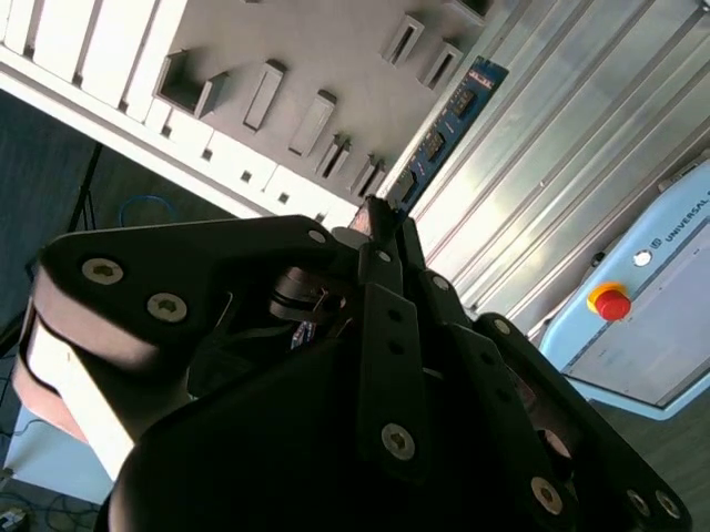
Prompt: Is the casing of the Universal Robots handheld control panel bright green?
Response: No, it is light blue.

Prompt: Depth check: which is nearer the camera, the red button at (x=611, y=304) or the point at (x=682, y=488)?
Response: The red button at (x=611, y=304)

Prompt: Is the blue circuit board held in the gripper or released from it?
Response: The blue circuit board is held at the tips of the gripper's fingers.

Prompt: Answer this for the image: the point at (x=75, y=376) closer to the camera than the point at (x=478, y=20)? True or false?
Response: True

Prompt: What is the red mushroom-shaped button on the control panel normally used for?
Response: It is normally used to stop the robot immediately in an emergency.

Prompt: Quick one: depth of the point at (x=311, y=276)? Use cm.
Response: 11.1 centimeters

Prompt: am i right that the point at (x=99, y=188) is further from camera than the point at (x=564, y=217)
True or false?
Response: True

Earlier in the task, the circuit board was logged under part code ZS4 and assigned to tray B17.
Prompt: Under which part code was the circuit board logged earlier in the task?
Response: The circuit board was logged under part code ZS4.

